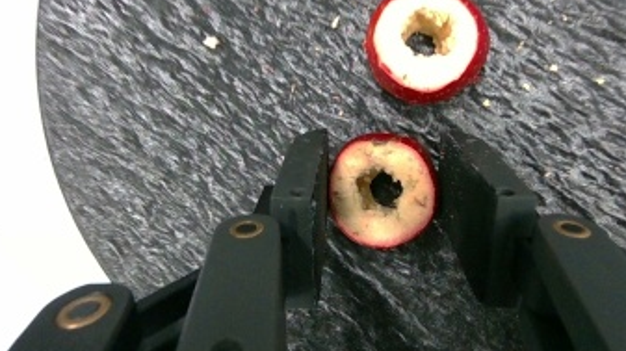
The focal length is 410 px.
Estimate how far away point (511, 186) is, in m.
0.071
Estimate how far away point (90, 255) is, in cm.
14.6
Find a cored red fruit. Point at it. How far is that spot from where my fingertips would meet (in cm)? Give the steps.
Where the fingertips would meet: pixel (382, 156), depth ≈ 11.2 cm
Cored red fruit: pixel (376, 216), depth ≈ 8.3 cm
Ahead = object depth − fingertip depth = 8.3 − 11.2 = -2.9 cm
Right of the fingertips ≈ -0.4 cm
Down from the fingertips ≈ 1.0 cm
Distance = √(ahead² + right² + down²) = √((-2.9)² + (-0.4)² + 1.0²) = 3.1 cm
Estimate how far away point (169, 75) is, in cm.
12.7
